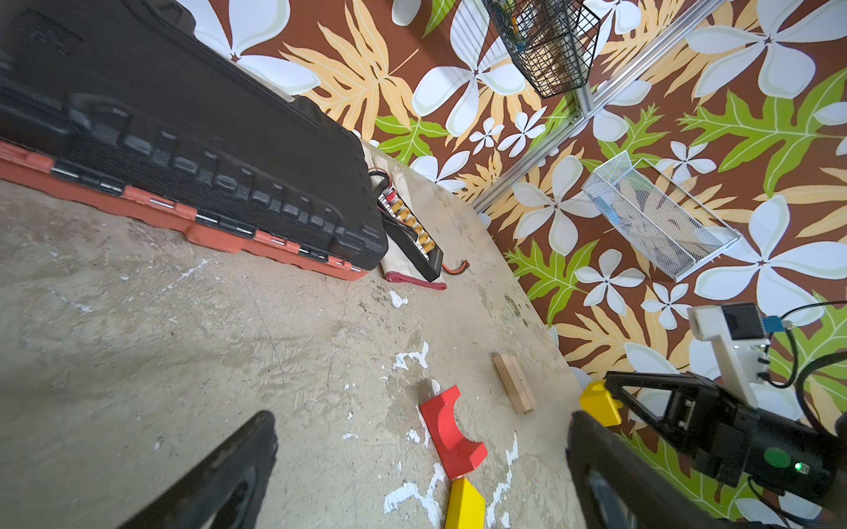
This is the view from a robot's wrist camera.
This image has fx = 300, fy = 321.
Is the black case @ (121,98) positioned on the right or on the left of the red arch block @ (463,454), as seen in the image?
Left.
i want the black case @ (121,98) where the yellow block @ (466,511) is. how far left/right, up/down and forward/back in camera terms?
Right by 19.6 centimetres, down by 26.6 centimetres, forward by 7.5 centimetres.
Along the camera's depth axis, is the black case @ (121,98) closer or farther than the red arch block @ (463,454)?
Closer.
As seen in this image, should the gripper go up or down to move away from the red arch block @ (463,454)?
Up.
